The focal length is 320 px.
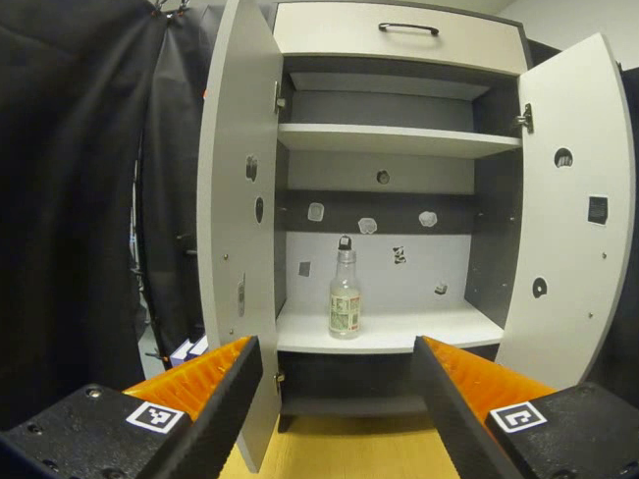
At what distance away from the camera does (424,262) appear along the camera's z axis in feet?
2.531

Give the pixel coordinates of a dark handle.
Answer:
(408, 29)

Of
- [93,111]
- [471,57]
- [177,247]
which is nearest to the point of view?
[471,57]

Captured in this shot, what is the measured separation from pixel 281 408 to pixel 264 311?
0.318 meters

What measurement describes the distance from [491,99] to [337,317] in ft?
2.070

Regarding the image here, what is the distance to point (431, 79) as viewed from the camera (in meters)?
0.527

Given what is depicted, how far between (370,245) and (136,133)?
0.737 m

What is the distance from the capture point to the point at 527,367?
41.9 cm

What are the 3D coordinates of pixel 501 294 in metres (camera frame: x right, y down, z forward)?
(0.376, 0.144, 0.572)

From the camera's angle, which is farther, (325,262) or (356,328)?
(325,262)

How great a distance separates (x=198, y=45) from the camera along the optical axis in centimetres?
73.3

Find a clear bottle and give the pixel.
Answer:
(346, 297)

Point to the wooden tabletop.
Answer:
(340,474)

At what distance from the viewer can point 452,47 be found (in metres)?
0.428

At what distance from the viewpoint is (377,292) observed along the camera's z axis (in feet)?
2.583

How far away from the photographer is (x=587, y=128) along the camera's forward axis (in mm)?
282

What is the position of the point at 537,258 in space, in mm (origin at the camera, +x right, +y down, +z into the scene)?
(361, 48, 434)

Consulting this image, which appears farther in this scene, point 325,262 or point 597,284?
point 325,262

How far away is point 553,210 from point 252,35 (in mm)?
516

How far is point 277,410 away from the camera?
1.797 ft
